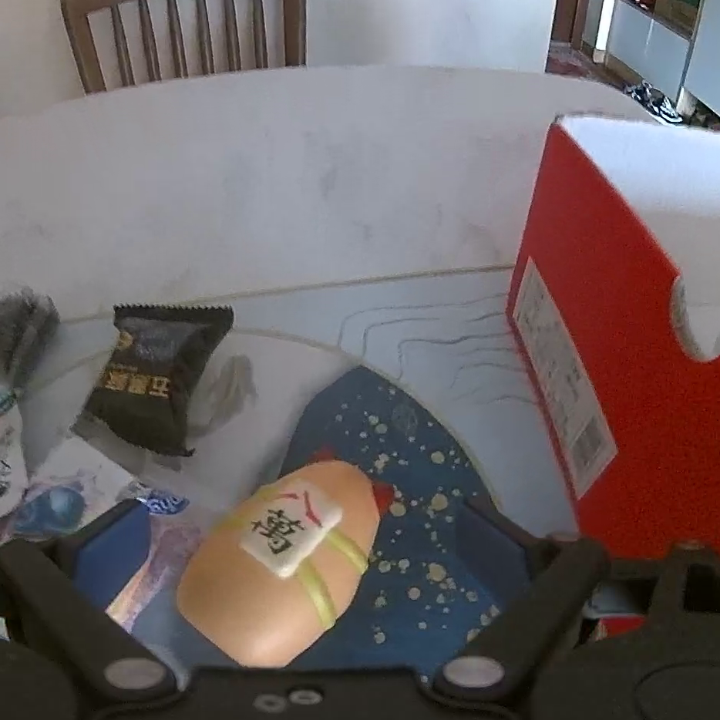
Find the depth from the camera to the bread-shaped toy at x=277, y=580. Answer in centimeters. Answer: 15.7 cm.
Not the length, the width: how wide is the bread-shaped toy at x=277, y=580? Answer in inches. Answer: 1.9 in.
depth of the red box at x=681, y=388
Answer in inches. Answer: 5.4 in.
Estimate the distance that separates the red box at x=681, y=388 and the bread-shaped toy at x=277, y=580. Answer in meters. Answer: 0.128 m.
